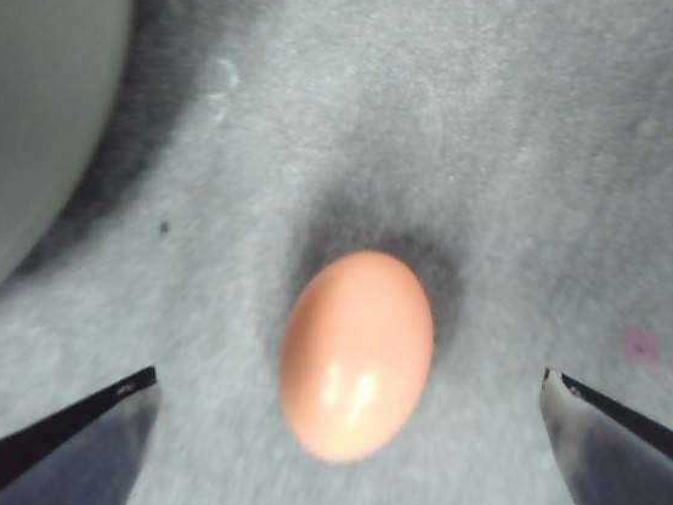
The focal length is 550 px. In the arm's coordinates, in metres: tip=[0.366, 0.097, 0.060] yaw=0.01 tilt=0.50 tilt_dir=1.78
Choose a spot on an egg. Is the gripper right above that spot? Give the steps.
Egg: pixel (356, 355)
Going straight down, the gripper lands at: (358, 378)
Gap right in the image ≈ -0.001 m
Gap up in the image ≈ 0.006 m
Image right, in the arm's axes = (cos(yaw), sin(yaw)) = (cos(0.01), sin(0.01)) = (1.000, 0.010)
Image up, in the arm's axes = (-sin(yaw), cos(yaw)) = (-0.010, 1.000)
Move = gap right × image right + gap up × image up = -0.001 × (1.000, 0.010) + 0.006 × (-0.010, 1.000) = (-0.001, 0.006) m
New position = tip + move = (0.366, 0.097) + (-0.001, 0.006) = (0.365, 0.103) m
Length of the move = √((-0.001)² + 0.006²) = 0.006 m
Lined up (within 0.02 m)? 0.006 < 0.02, so yes
